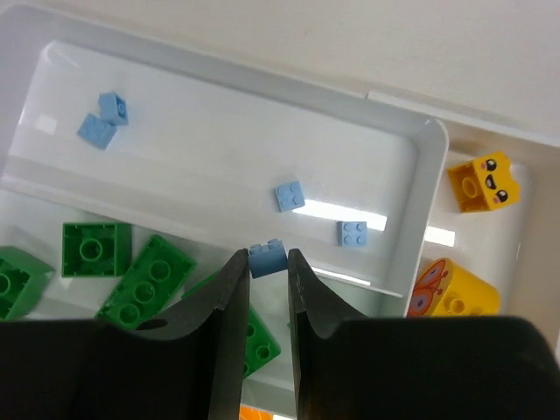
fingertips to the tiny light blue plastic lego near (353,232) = 8.3 cm
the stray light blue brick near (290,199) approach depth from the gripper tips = 6.4 cm
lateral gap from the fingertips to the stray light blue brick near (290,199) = Right: 1.1 cm
